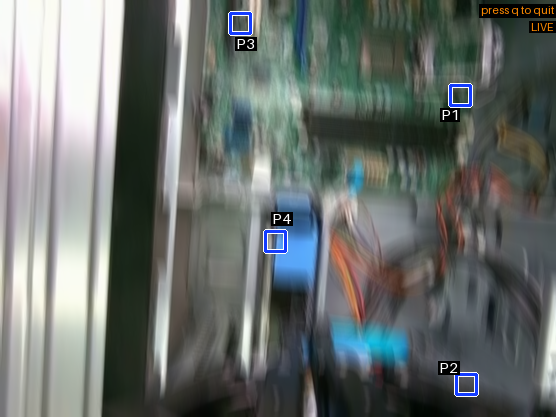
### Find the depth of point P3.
about 11.5 inches

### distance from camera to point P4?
about 6.8 inches

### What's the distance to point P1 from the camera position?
about 12.3 inches

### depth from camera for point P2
about 10.5 inches

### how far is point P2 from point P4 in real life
about 8.4 inches

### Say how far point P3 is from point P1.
about 8.2 inches

